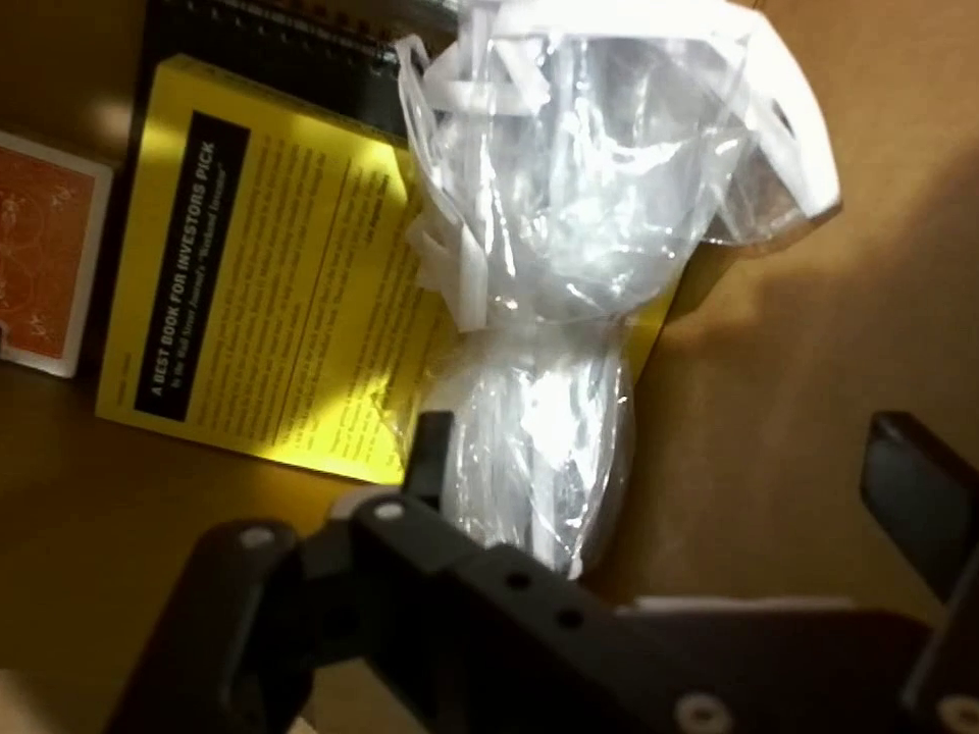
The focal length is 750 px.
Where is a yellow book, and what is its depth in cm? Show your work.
Position in the image: (274, 285)
Endpoints: (252, 455), (328, 113)
Span in pixels = √((328 - 252)² + (455 - 113)²) = 350 px
Physical span ≈ 14.4 cm
Distance = focal length × physical span / span in pixels = 750 × 14.4 / 350 = 30.9 cm
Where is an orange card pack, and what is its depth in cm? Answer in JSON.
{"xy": [7, 245], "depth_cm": 29.3}
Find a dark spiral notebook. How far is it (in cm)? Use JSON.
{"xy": [274, 61], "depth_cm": 28.9}
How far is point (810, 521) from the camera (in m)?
0.21
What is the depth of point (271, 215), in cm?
28.5
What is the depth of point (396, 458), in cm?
33.1
